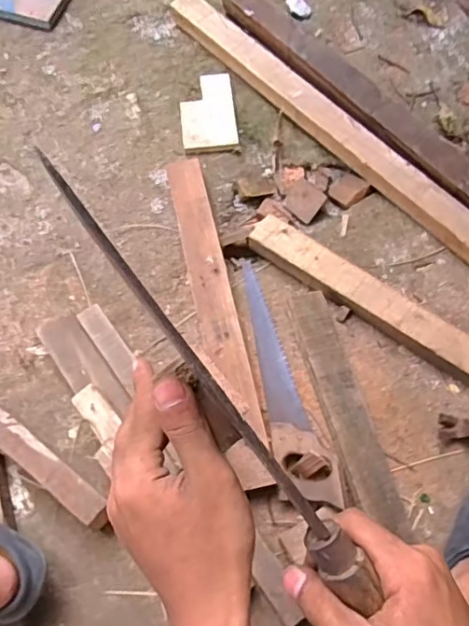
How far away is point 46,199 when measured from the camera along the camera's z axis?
3.391 feet

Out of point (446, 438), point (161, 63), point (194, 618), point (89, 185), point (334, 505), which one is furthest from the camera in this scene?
point (161, 63)

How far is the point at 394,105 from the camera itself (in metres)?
1.032

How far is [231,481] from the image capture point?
0.978 ft

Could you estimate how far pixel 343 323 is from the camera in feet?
2.986

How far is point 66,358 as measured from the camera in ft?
2.864

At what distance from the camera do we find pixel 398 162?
3.234 feet

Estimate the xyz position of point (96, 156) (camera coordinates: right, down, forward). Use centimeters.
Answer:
(-24.9, -28.4, 107.3)

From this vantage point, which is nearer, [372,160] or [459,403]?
[459,403]

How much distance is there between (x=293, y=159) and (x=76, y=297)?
0.468 metres

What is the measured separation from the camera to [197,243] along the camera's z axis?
0.950m

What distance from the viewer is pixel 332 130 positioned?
1.023 m

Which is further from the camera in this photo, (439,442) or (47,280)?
(47,280)

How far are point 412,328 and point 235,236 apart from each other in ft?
1.156

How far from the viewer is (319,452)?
78.2cm

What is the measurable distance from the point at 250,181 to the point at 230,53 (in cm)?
27.1

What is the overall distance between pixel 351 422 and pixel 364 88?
62.6 centimetres

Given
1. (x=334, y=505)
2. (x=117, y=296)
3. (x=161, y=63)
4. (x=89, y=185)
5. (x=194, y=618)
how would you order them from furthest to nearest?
1. (x=161, y=63)
2. (x=89, y=185)
3. (x=117, y=296)
4. (x=334, y=505)
5. (x=194, y=618)

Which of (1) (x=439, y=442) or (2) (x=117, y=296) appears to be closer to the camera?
(1) (x=439, y=442)

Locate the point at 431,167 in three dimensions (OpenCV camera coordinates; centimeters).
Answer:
(34.6, -25.5, 98.3)

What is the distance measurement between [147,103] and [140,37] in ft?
0.563

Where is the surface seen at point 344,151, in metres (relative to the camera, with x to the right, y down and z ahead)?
(0.199, -0.289, 1.020)

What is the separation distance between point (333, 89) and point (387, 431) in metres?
0.638
